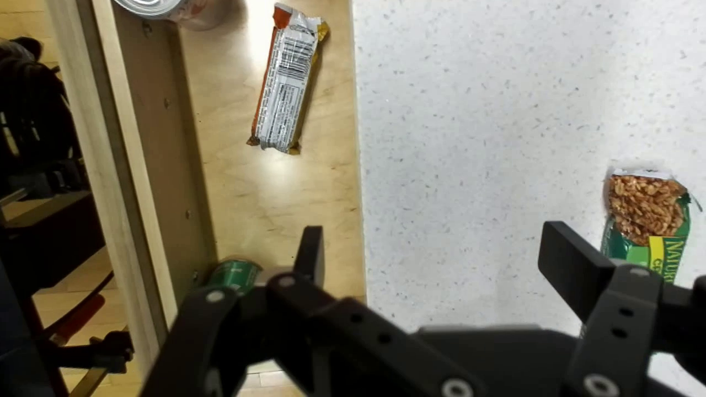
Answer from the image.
Estimate how far pixel (x=621, y=210) lies from pixel (x=643, y=69) in the physical scene. Report lengths in inches. A rough figure will do.
Answer:
3
Under 27 inches from the camera, the silver-backed bar at pixel (x=284, y=89)? Answer yes or no.
Answer:
Yes
is pixel (x=245, y=221) closer than 38 inches to the camera
Answer yes or no.
Answer:
Yes
Estimate how far from the lens the green granola bar at pixel (x=648, y=226) is. Report lengths in inches. A rough figure will do.
Answer:
10
Distance of pixel (x=643, y=69) from the lens (inches)? A rough figure will do.
Answer:
9
how far is the green granola bar at pixel (x=648, y=226) from the silver-backed bar at pixel (x=284, y=89) in real life
Report lengths in inches. A rough figure will do.
Answer:
11
